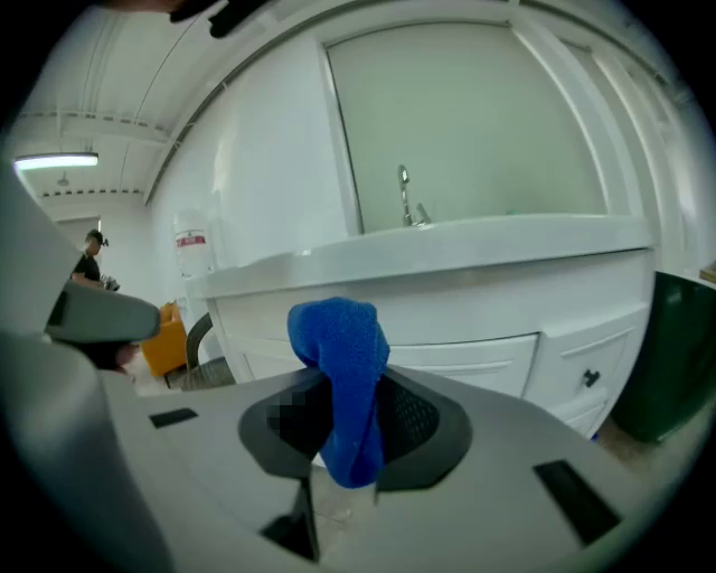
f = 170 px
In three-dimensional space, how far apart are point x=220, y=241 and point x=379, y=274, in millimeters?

My estimate is 1385 millimeters.

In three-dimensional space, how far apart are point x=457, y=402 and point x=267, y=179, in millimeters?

My estimate is 1181 millimeters.

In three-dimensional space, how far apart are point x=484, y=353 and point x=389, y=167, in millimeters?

My estimate is 961 millimeters.

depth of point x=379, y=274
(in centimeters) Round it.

The camera is 19 centimeters from point x=379, y=274.

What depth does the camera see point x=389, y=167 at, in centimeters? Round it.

Looks like 82 centimeters.

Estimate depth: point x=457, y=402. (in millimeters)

Close to 55 millimeters.

